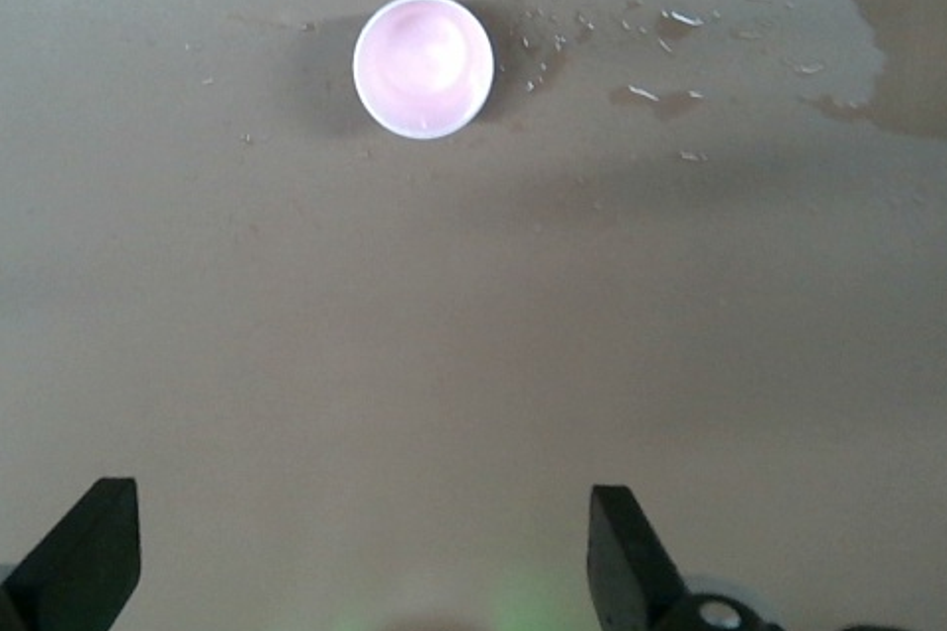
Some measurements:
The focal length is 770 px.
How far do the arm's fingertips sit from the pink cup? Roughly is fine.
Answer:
roughly 0.33 m
